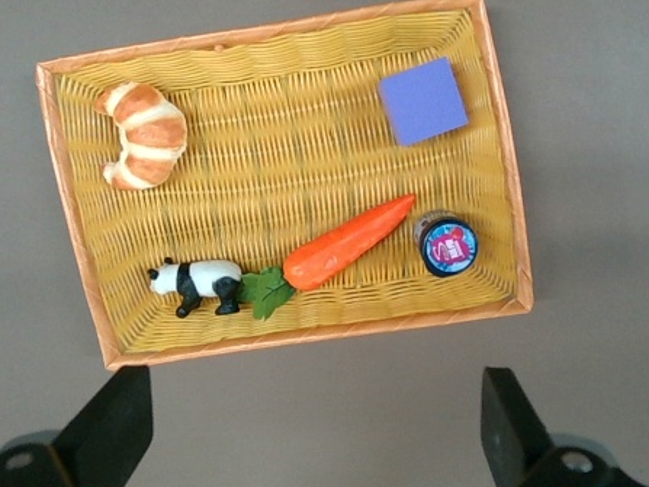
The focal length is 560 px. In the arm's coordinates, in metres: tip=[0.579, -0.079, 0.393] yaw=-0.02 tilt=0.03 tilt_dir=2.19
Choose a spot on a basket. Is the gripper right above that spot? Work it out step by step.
Basket: pixel (294, 151)
Where the gripper would land: (348, 230)
Gap right in the picture ≈ -0.052 m
Gap up in the picture ≈ 0.074 m
Picture right, in the arm's axes = (cos(yaw), sin(yaw)) = (cos(-0.02), sin(-0.02)) = (1.000, -0.020)
Picture up, in the arm's axes = (-sin(yaw), cos(yaw)) = (0.020, 1.000)
Move = gap right × picture right + gap up × picture up = -0.052 × (1.000, -0.020) + 0.074 × (0.020, 1.000) = (-0.051, 0.075) m
Target = tip + move = (0.579, -0.079) + (-0.051, 0.075) = (0.528, -0.004) m
Distance to move = √((-0.051)² + 0.075²) = 0.091 m
Lined up (within 0.02 m)? 0.091 ≥ 0.02, so no
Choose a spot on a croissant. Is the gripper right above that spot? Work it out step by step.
Croissant: pixel (151, 124)
Where the gripper would land: (348, 230)
Gap right in the picture ≈ -0.173 m
Gap up in the picture ≈ 0.102 m
Picture right, in the arm's axes = (cos(yaw), sin(yaw)) = (cos(-0.02), sin(-0.02)) = (1.000, -0.020)
Picture up, in the arm's axes = (-sin(yaw), cos(yaw)) = (0.020, 1.000)
Move = gap right × picture right + gap up × picture up = -0.173 × (1.000, -0.020) + 0.102 × (0.020, 1.000) = (-0.171, 0.105) m
Target = tip + move = (0.579, -0.079) + (-0.171, 0.105) = (0.408, 0.026) m
Distance to move = √((-0.171)² + 0.105²) = 0.201 m
Lined up (within 0.02 m)? 0.201 ≥ 0.02, so no
